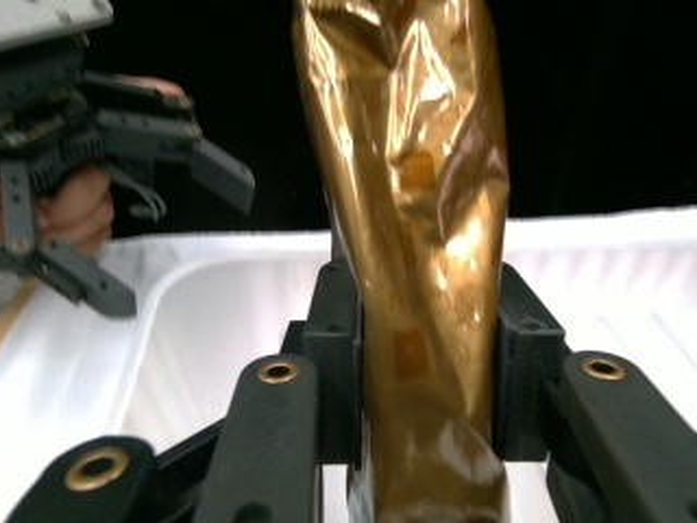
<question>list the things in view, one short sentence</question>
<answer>A shiny gold foil package, black gripper jaws, a white bin or tray, and a second gripper device with a hand behind it.</answer>
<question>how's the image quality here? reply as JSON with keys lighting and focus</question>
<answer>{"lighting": "bright white areas against a very dark background, with strong glare", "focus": "somewhat soft"}</answer>
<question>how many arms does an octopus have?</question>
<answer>An octopus has eight arms.</answer>
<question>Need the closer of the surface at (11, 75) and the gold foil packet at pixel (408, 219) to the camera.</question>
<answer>gold foil packet at pixel (408, 219)</answer>
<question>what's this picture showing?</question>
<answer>A close-up of a black gripper holding a crinkled gold package over a white container, with another gripper device and part of a hand at the left.</answer>
